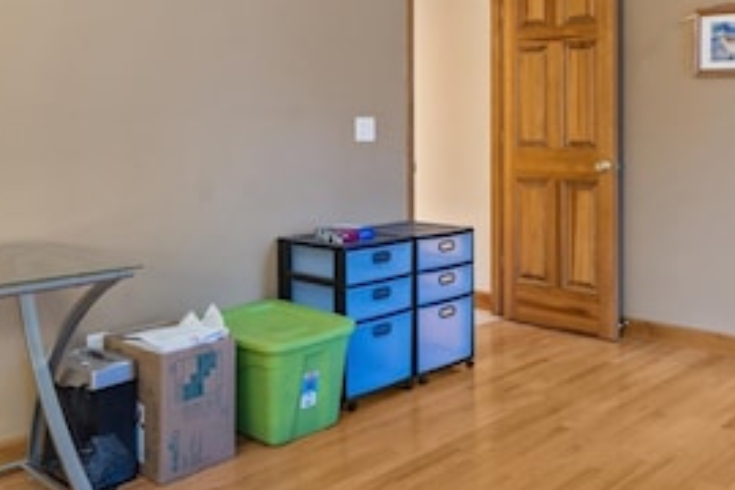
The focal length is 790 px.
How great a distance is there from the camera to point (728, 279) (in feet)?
12.7

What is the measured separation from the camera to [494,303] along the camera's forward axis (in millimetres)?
4919

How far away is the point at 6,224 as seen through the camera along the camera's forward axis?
2884 millimetres

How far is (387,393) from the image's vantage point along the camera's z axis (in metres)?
3.62

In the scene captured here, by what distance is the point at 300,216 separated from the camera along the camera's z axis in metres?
3.71

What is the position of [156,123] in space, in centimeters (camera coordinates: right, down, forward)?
(-80, -49, 319)

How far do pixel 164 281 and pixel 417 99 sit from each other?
8.75ft

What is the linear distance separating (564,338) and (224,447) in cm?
206

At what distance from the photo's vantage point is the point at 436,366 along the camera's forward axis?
3.77 metres

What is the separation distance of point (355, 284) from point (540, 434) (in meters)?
0.95

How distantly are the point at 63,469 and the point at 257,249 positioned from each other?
116 cm

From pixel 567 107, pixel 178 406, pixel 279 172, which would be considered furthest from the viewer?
pixel 567 107

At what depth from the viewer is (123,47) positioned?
3.06 metres

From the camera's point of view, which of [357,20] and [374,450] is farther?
[357,20]

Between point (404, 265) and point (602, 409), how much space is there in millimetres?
1036

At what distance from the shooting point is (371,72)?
3.87 m

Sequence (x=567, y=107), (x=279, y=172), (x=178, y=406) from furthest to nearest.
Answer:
1. (x=567, y=107)
2. (x=279, y=172)
3. (x=178, y=406)

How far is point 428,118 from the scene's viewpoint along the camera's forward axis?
5.35 meters

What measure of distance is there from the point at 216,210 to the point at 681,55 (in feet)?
8.05

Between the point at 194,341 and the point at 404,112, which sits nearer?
the point at 194,341

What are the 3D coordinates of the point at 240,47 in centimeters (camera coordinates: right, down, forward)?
(-53, -85, 339)

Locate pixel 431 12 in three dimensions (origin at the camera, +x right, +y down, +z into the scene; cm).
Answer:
(43, -157, 516)
